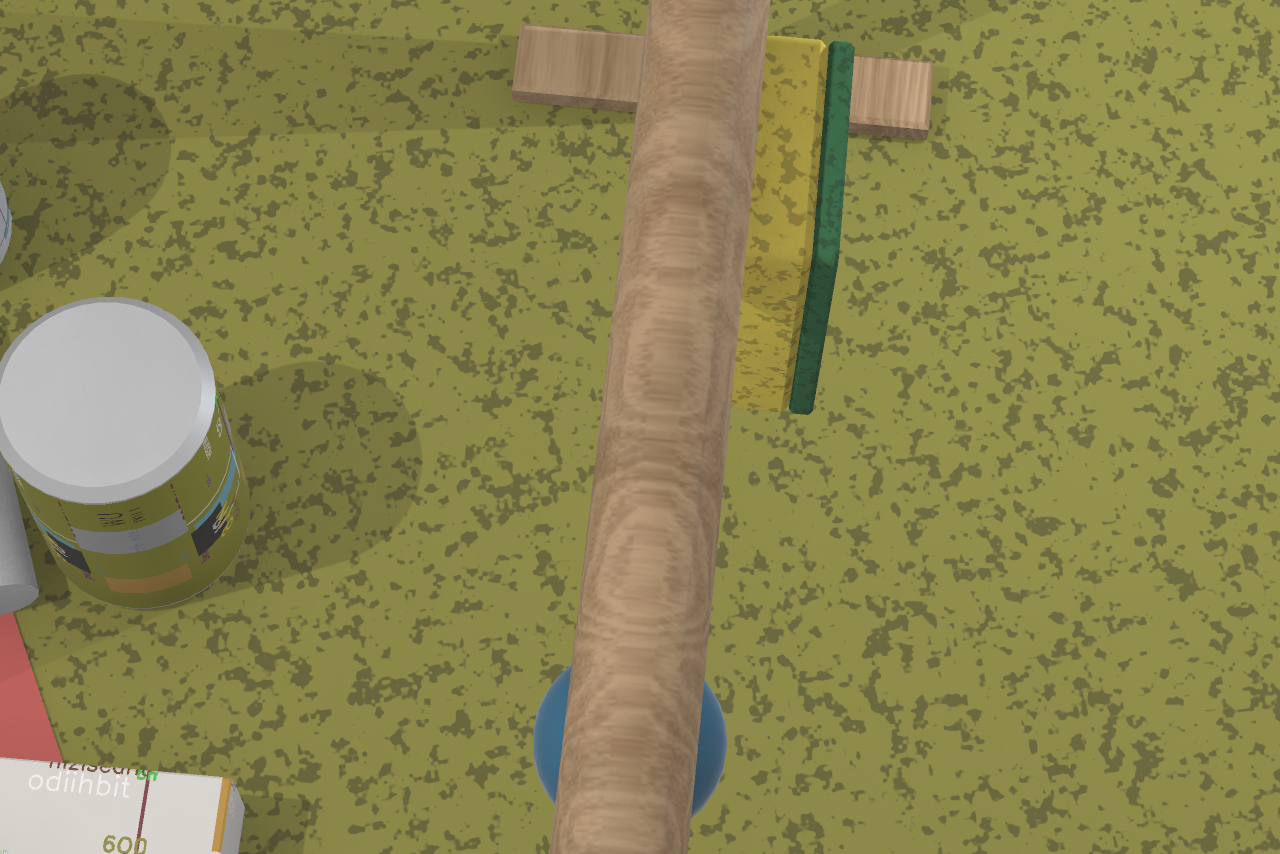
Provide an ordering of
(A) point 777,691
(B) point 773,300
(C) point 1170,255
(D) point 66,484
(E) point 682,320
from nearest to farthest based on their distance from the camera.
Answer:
(E) point 682,320
(B) point 773,300
(D) point 66,484
(A) point 777,691
(C) point 1170,255

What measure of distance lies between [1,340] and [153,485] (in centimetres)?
16.6

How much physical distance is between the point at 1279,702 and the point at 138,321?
41.9 cm

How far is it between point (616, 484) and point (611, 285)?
1.578 ft

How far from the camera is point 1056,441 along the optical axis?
1047 millimetres

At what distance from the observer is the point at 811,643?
1.016 metres

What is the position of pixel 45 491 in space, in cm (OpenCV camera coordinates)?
(-19.2, 2.1, 92.0)

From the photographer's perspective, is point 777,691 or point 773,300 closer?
point 773,300

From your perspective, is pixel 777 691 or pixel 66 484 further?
pixel 777 691

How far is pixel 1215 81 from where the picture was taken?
3.635 feet

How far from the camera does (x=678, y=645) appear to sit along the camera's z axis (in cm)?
58.0

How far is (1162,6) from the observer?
1121mm

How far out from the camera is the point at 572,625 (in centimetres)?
101.7

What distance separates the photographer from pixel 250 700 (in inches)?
39.55

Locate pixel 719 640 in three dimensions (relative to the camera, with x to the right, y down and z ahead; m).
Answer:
(0.028, 0.076, 1.016)

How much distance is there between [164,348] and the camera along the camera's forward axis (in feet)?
3.074

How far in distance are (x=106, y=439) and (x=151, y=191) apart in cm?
18.5
